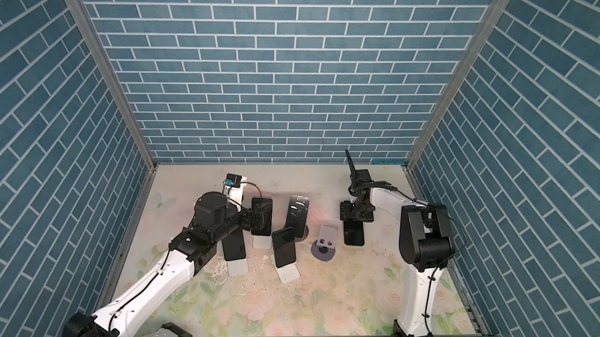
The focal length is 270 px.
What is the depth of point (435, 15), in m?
0.816
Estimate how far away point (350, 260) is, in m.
0.947
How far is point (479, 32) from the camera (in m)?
0.836
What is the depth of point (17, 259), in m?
0.600
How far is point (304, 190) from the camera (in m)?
1.150
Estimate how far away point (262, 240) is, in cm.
98.7
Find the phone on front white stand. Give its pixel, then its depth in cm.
(285, 253), 90.1 cm
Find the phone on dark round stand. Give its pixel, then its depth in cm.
(298, 213), 95.3 cm
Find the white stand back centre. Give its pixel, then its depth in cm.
(263, 242), 98.0 cm
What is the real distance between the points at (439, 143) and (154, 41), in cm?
110.8
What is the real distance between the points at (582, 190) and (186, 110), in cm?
115.4
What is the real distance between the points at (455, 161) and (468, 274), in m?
0.393
